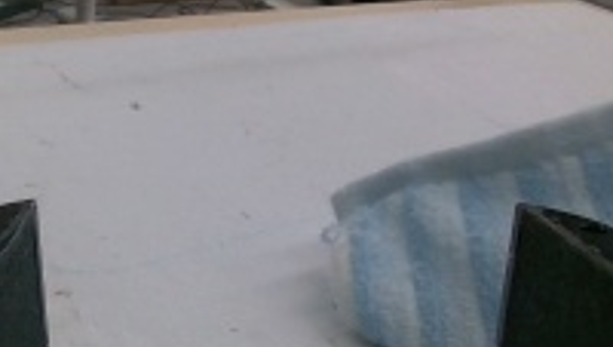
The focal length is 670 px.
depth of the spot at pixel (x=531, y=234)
That's 10.5 cm.

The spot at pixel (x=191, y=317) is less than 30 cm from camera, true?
yes

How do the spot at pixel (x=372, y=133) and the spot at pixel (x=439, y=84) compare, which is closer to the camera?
The spot at pixel (x=372, y=133), it seems.

